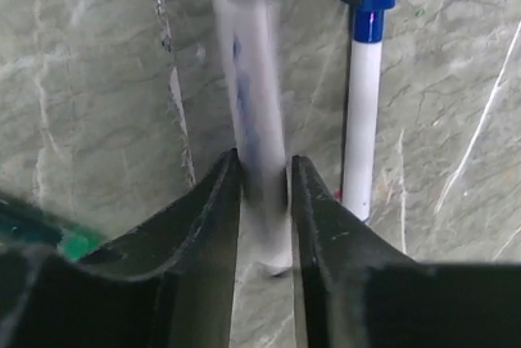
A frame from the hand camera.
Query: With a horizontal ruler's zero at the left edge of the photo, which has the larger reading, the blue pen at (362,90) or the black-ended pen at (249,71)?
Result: The blue pen
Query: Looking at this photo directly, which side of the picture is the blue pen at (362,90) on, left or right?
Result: Right
